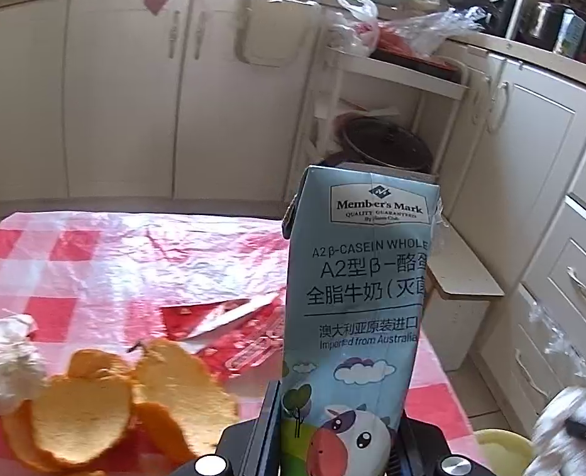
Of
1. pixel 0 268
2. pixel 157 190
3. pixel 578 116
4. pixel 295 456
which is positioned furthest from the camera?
pixel 157 190

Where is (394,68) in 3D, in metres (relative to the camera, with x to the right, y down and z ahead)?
(0.239, -0.427, 0.875)

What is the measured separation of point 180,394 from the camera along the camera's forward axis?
0.232 meters

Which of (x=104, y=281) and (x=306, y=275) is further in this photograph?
(x=104, y=281)

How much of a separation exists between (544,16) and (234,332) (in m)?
1.159

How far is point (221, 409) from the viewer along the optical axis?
0.235m

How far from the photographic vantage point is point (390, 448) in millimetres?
78

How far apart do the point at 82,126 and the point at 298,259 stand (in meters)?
1.205

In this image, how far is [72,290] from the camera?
33.2cm

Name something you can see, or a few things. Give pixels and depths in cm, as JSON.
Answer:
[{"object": "bin", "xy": [502, 444], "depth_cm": 44.6}, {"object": "blue milk carton", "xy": [362, 295], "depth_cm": 9.1}, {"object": "red wrapper", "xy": [236, 332], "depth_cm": 31.6}, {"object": "checked table", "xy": [35, 263], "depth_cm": 35.2}]

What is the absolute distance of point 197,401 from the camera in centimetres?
23.4

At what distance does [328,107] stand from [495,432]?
824 millimetres

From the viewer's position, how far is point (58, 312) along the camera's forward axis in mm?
306

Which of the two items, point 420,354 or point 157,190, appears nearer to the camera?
point 420,354

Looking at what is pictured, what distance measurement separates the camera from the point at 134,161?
1.138m

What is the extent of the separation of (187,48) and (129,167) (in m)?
0.411

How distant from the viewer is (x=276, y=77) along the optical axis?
42.19 inches

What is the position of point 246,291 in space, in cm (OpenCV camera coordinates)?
(-4.6, 5.2, 37.7)
